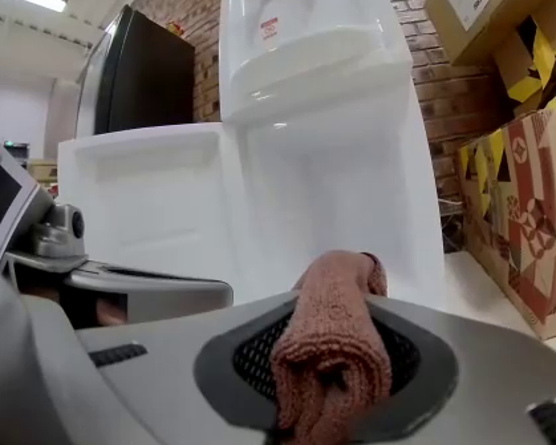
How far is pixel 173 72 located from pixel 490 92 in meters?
1.244

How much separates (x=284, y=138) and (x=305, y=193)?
0.493ft

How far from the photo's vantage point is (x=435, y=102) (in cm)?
41.1

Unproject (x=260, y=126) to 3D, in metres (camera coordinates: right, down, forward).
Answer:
(-0.034, -0.155, 0.311)

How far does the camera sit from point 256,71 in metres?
0.236

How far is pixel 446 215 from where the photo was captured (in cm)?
48.0

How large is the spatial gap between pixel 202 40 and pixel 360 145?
96.8cm

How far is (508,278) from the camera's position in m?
0.206

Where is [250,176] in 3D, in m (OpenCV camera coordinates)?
(-0.048, -0.075, 0.331)

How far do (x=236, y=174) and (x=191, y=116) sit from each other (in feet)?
2.311

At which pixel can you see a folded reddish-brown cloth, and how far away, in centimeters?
(329,356), 5.4 centimeters

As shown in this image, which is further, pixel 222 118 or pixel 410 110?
pixel 222 118

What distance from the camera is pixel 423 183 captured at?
8.33 inches

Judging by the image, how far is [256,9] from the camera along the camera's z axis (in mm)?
263

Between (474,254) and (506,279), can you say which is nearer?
(506,279)

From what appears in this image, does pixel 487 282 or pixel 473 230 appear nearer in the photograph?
pixel 487 282

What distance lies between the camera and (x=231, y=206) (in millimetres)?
325

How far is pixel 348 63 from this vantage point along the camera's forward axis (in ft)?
0.617
